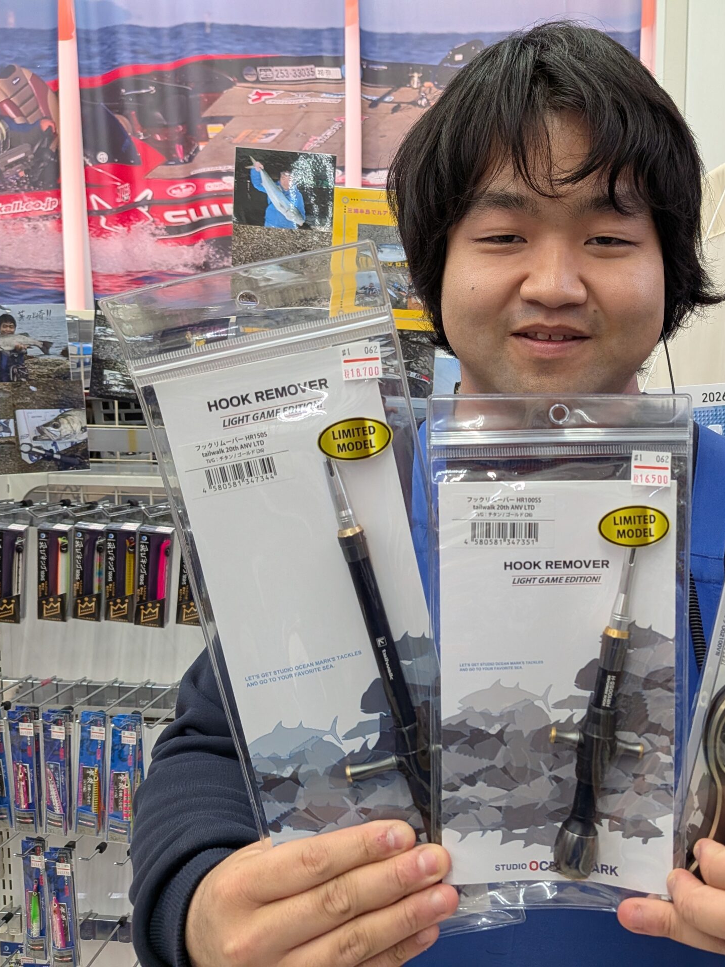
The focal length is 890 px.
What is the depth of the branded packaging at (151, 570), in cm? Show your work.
Opposite edges: (155, 525), (147, 626)
True span: about 12.3 cm
Span in the image = sqrt((155 - 147)^2 + (626 - 525)^2) = 101 px
Distance from the camera = focal length * true span / span in the image = 890 * 12.3 / 101 = 108.4 cm
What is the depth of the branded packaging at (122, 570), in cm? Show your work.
Opposite edges: (123, 521), (116, 621)
True span: about 12.6 cm
Span in the image = sqrt((123 - 116)^2 + (621 - 521)^2) = 100 px
Distance from the camera = focal length * true span / span in the image = 890 * 12.6 / 100 = 112.1 cm
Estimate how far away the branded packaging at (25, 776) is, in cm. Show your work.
Opposite edges: (22, 704), (25, 831)
True span: about 16.4 cm
Span in the image = sqrt((25 - 22)^2 + (831 - 704)^2) = 127 px
Distance from the camera = focal length * true span / span in the image = 890 * 16.4 / 127 = 114.9 cm
